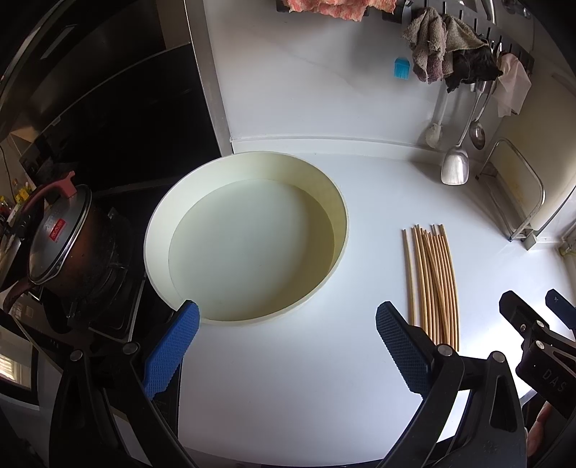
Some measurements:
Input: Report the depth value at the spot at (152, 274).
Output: ~242 mm
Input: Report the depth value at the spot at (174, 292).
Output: ~270 mm
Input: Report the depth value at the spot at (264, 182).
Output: ~389 mm
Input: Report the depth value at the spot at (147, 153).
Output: ~385 mm
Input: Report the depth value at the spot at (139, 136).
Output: ~348 mm
